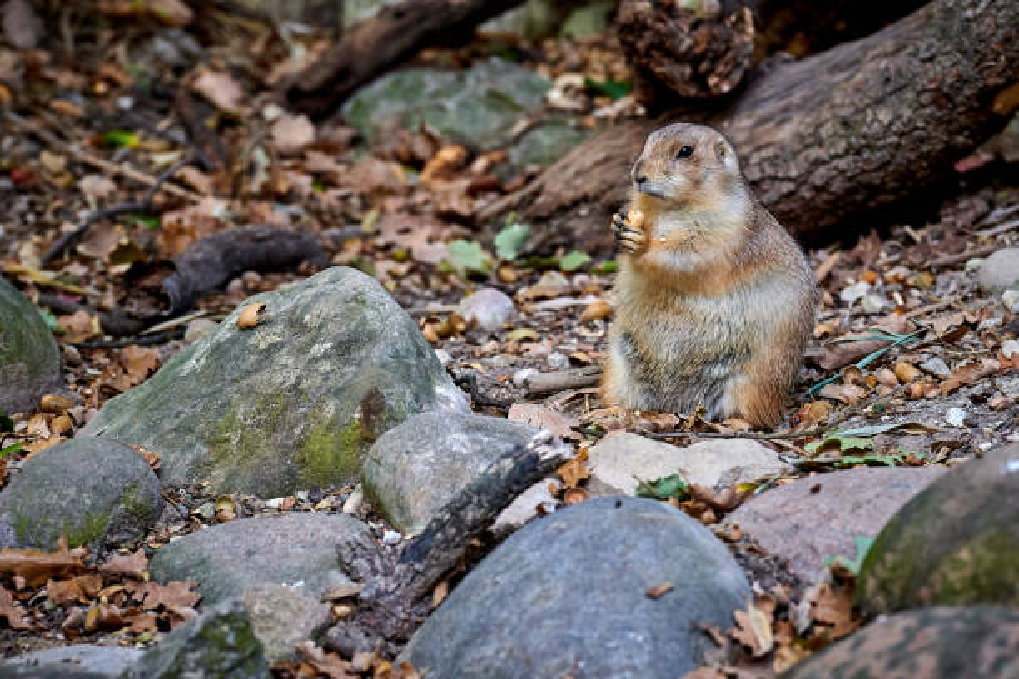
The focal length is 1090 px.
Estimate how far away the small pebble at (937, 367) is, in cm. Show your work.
Edge pixels: (922, 361), (949, 376)
Actual span ≈ 16.4 cm
Span in the image = √((949 - 922)² + (376 - 361)²) = 31 px
Distance from the camera = focal length · actual span / span in the image = 1090 · 16.4 / 31 = 576.6 cm
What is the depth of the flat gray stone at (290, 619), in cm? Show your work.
Edge pixels: (256, 585), (292, 657)
Actual span ≈ 28.5 cm
Span in the image = √((292 - 256)² + (657 - 585)²) = 80 px
Distance from the camera = focal length · actual span / span in the image = 1090 · 28.5 / 80 = 388.3 cm
